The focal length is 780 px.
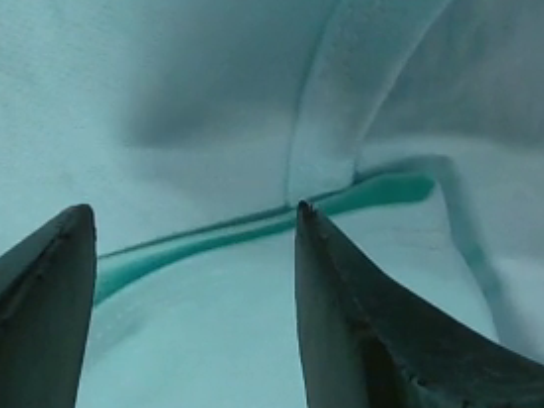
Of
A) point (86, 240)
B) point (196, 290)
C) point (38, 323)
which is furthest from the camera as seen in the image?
point (196, 290)

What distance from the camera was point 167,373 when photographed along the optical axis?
0.230 m

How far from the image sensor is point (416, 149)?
0.549 feet

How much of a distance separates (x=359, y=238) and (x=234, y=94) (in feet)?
0.166

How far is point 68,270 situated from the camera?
0.406 feet

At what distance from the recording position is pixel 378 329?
90 millimetres

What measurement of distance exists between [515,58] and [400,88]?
22 mm

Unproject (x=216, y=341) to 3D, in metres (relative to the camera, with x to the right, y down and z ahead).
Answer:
(-0.016, 0.037, 0.218)

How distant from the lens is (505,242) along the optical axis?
190 mm

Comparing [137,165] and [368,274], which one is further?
[137,165]

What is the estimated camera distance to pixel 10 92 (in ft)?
0.505

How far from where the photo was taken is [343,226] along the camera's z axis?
181mm

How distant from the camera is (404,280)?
0.199 metres

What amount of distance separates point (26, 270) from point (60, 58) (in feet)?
0.182

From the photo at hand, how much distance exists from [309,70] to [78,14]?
0.150 feet

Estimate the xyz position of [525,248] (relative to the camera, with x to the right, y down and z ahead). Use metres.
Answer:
(0.060, 0.010, 0.192)

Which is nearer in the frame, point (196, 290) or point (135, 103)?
point (135, 103)

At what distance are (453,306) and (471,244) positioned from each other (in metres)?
0.024

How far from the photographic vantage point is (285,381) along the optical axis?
0.233m

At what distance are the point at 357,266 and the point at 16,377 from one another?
1.91 inches

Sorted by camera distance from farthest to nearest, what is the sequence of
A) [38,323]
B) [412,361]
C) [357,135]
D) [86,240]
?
[357,135] > [86,240] > [38,323] > [412,361]

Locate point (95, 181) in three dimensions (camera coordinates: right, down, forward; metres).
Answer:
(-0.040, -0.005, 0.173)

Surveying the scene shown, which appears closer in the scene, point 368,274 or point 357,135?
point 368,274
